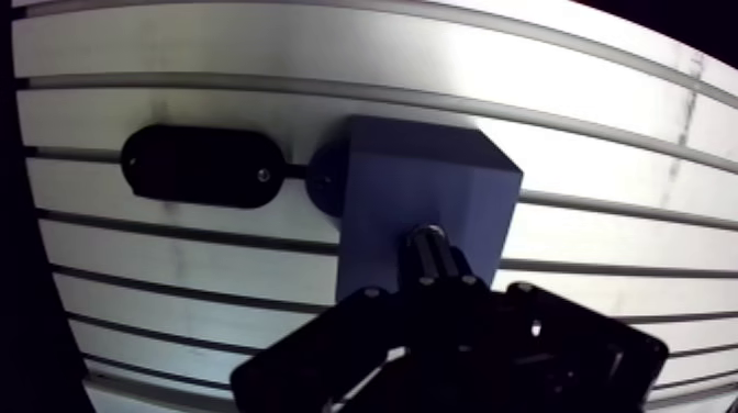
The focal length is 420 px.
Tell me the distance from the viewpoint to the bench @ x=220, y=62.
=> ~8 inches.
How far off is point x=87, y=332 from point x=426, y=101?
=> ~13 inches.
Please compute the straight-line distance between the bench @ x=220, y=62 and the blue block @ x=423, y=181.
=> ~5 inches.
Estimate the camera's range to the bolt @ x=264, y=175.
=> ~9 inches.
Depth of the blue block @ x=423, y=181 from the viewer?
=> ~7 inches.
